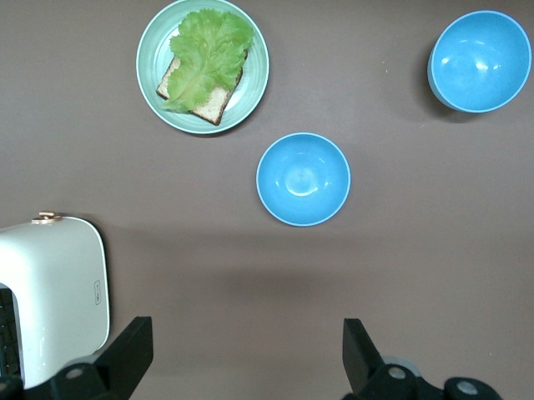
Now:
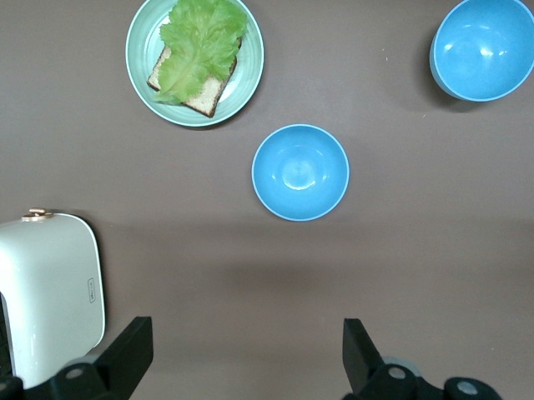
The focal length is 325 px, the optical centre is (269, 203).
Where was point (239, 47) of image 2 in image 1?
[245, 58]
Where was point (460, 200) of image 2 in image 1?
[457, 207]
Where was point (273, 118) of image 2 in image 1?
[277, 127]
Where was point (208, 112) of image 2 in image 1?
[214, 120]
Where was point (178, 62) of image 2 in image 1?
[186, 72]
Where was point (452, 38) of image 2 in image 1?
[449, 52]
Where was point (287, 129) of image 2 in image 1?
[290, 137]
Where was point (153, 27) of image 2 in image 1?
[163, 39]
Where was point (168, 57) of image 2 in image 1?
[177, 67]
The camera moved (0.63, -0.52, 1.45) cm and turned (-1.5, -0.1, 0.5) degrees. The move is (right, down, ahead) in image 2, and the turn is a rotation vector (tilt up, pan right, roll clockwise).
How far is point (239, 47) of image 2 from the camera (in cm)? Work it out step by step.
Match in image 1: (245, 58)
Lens distortion: small
Corrected for the turn = (245, 58) rotated by (1.5, 0.1, -0.5) degrees = (244, 48)
Shift in x = 244 - 239 = 5 px, too small to triangulate
Depth: about 47.0 cm
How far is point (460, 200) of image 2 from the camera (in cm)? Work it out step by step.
Match in image 1: (457, 207)
Lens distortion: small
Corrected for the turn = (457, 207) rotated by (1.5, 0.1, -0.5) degrees = (458, 197)
Shift in y = 197 - 200 = -3 px, too small to triangulate
Depth: about 49.9 cm
